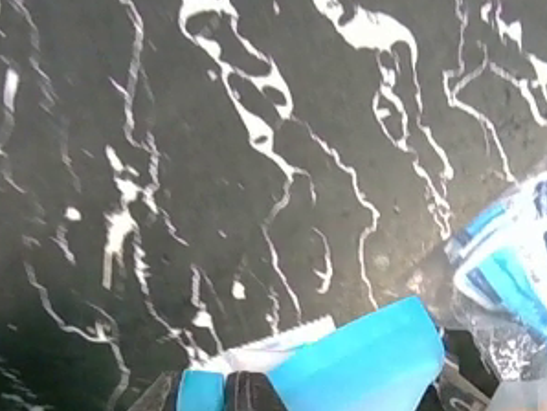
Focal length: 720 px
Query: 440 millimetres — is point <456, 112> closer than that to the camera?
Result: Yes
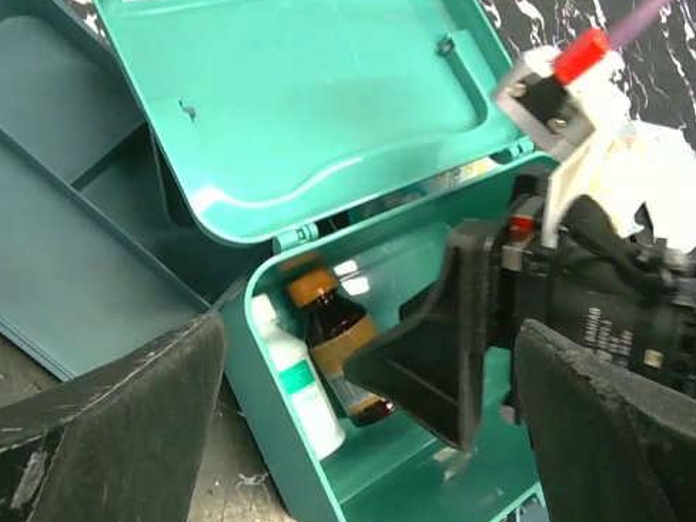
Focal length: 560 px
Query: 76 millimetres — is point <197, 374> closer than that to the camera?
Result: No
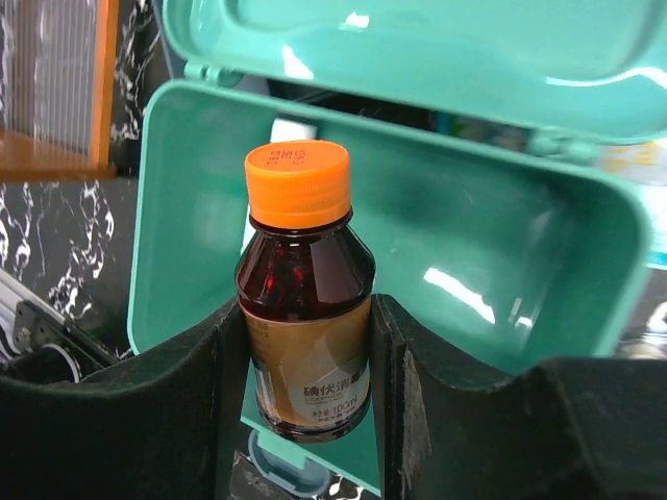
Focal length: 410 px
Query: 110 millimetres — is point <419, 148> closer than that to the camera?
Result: No
